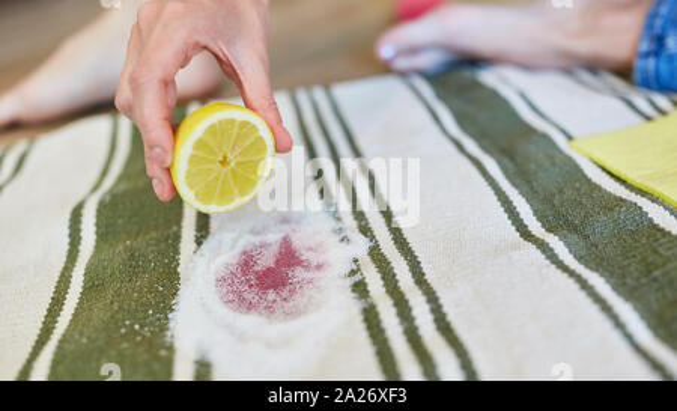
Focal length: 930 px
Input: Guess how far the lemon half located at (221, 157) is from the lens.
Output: Approximately 20.6 inches.
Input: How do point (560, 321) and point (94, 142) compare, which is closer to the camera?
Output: Point (560, 321).
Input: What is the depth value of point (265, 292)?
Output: Approximately 20.7 inches.
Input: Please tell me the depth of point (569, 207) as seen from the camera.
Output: Approximately 21.9 inches.
